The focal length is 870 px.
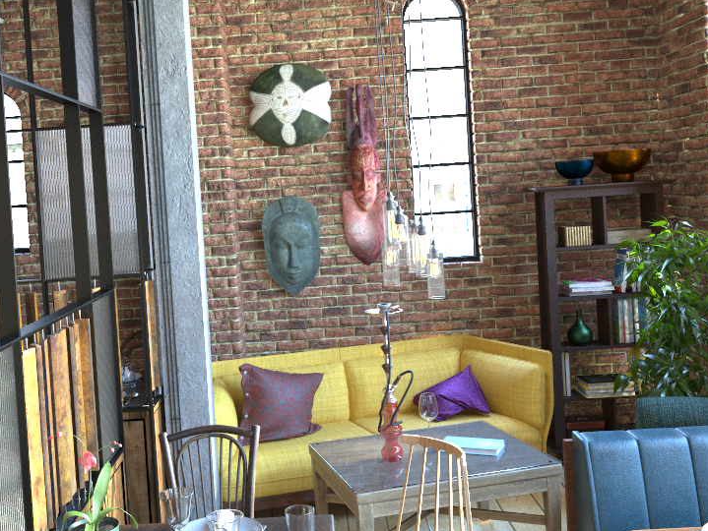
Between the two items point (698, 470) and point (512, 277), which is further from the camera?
point (512, 277)

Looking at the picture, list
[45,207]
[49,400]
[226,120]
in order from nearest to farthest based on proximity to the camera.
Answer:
[49,400]
[45,207]
[226,120]

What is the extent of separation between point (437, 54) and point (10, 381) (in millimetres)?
4119

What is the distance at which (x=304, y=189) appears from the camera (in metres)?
5.50

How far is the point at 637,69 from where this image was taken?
18.2 feet

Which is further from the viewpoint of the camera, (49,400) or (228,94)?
(228,94)

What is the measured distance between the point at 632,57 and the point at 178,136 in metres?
3.09

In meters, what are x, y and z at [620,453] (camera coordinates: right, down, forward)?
(0.90, 0.64, 3.10)

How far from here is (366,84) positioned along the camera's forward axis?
5.46 m

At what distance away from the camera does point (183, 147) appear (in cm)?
395

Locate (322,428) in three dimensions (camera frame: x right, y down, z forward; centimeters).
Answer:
(-18, 93, 504)

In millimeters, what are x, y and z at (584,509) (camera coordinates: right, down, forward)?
(795, 845, 3157)

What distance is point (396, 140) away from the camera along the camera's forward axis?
5.51 meters

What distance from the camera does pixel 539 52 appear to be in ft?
18.1

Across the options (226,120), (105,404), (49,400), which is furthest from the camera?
(226,120)

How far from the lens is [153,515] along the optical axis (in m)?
3.83

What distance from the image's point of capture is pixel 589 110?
5554 mm

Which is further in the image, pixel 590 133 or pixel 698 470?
pixel 590 133

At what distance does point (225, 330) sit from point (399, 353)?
1100mm

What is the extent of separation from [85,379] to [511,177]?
3.47 metres

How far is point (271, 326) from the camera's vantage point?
5.57 m

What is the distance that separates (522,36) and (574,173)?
967 mm

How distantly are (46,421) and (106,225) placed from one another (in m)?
0.96
